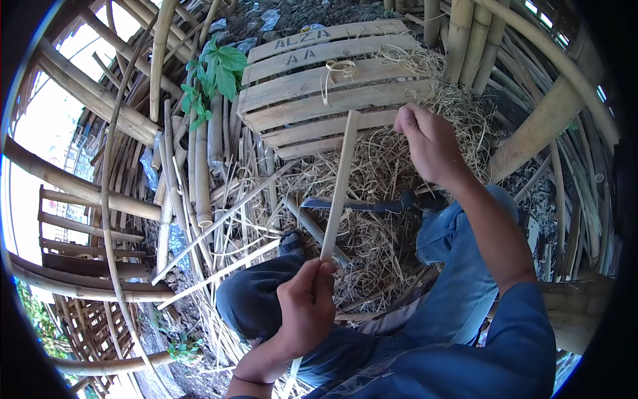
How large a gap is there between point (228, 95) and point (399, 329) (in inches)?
49.08

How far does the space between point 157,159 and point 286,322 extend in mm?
1263

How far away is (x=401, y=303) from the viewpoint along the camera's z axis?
1.526 ft

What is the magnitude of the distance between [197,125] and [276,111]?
2.207 feet

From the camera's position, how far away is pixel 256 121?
0.585 metres

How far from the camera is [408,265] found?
2.168 feet

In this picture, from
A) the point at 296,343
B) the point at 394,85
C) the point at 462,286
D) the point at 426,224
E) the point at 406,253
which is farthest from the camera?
the point at 406,253

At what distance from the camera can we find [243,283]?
0.319m

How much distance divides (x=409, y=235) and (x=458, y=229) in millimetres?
380

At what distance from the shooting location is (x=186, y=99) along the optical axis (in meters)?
0.932

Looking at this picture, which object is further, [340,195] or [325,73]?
[325,73]

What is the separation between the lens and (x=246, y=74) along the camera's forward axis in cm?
58.0

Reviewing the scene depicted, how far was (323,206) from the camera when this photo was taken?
74.1cm

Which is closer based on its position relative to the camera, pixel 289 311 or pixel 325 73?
pixel 289 311

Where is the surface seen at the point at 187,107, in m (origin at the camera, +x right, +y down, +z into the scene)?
(-0.761, -0.499, 0.966)

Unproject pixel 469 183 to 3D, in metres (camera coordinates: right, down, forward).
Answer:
(0.187, -0.009, 0.196)

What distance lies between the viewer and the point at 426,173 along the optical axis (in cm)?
21.7

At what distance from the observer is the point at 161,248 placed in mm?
950

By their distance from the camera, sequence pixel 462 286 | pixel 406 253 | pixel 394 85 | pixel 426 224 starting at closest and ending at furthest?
1. pixel 462 286
2. pixel 394 85
3. pixel 426 224
4. pixel 406 253

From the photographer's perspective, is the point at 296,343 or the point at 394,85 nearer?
the point at 296,343

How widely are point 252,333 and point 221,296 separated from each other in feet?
0.278

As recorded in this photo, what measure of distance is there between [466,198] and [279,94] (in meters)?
0.508

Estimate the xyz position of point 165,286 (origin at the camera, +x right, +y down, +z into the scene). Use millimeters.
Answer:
(-961, 614, 943)
